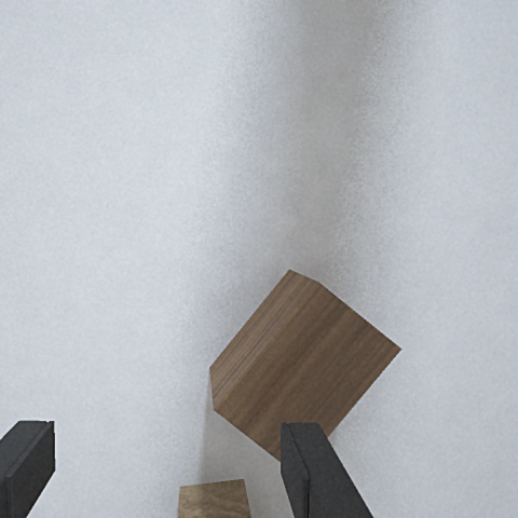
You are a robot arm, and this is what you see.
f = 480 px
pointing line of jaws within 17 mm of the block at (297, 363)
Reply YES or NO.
NO
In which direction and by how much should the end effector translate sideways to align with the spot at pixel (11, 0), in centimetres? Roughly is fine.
Best guess: 7 cm left.
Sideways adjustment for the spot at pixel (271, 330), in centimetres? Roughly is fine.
Something like 3 cm right.
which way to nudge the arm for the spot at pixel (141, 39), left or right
My answer: left.
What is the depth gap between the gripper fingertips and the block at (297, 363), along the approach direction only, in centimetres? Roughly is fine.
It's 2 cm.
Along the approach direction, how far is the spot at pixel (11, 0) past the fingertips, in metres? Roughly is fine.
Approx. 0.07 m.
